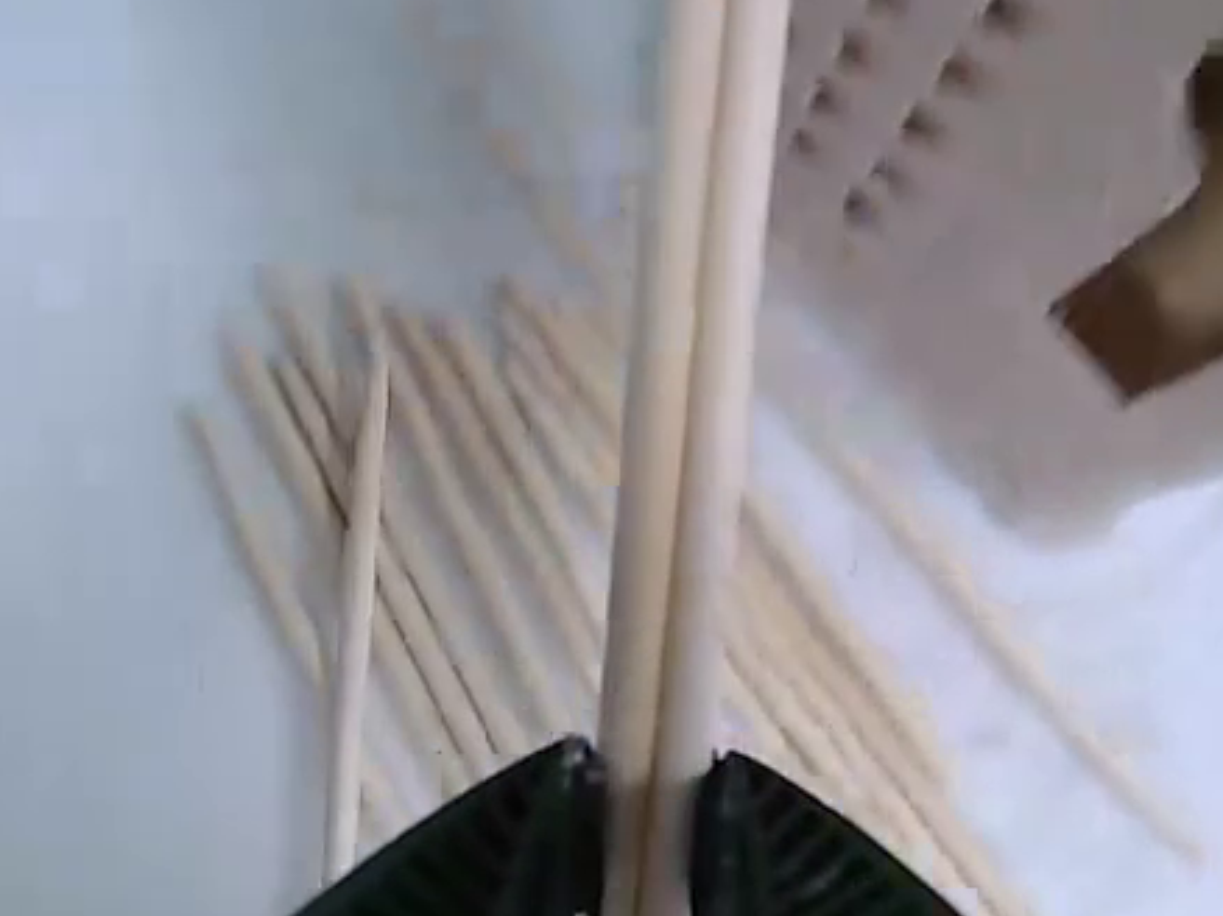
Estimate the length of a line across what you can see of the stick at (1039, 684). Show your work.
Real span ≈ 12.2 cm
Endpoints: (839, 449), (1190, 862)
Span in pixels = √((1190 − 839)² + (862 − 449)²) = 542 px
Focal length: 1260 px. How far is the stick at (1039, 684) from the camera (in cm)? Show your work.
Depth = focal length × real span / span in pixels = 1260 × 12.2 / 542 = 28.4 cm
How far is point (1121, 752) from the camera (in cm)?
28.7
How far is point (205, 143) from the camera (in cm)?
25.3
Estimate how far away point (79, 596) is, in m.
0.233
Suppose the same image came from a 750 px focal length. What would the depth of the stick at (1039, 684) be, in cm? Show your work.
Depth = focal length × real span / span in pixels = 750 × 12.2 / 542 = 16.9 cm
